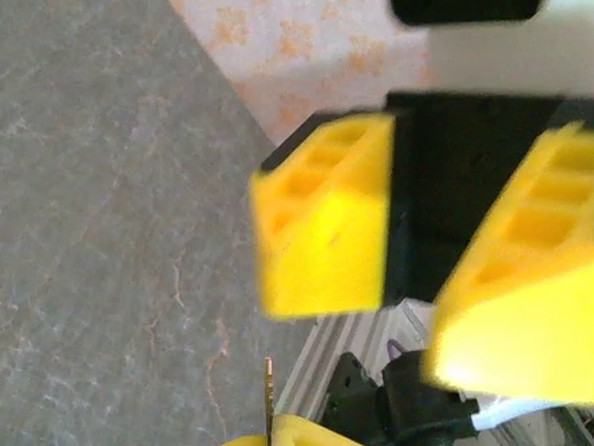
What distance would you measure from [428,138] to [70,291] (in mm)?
306

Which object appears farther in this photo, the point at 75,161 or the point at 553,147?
the point at 75,161

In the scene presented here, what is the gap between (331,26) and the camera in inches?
27.30

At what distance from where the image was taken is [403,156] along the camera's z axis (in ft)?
0.505

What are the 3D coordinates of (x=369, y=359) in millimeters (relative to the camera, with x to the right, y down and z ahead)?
(91, 171, 659)

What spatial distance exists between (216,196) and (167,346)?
20.1 cm

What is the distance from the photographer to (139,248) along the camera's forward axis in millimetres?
449

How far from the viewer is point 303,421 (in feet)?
0.299

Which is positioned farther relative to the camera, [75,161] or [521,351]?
[75,161]

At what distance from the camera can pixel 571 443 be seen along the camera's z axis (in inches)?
48.50

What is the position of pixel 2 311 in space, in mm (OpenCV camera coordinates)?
(-192, 57, 327)

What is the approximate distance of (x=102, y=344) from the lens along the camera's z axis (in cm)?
37.4

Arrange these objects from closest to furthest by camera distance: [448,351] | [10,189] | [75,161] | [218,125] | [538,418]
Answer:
[448,351] → [10,189] → [75,161] → [218,125] → [538,418]

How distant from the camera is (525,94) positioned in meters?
0.161

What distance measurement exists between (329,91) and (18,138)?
431 mm

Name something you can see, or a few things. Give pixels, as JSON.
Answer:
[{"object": "key", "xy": [266, 398]}]

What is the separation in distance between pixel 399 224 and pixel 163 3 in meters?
0.632

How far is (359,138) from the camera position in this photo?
0.144 metres
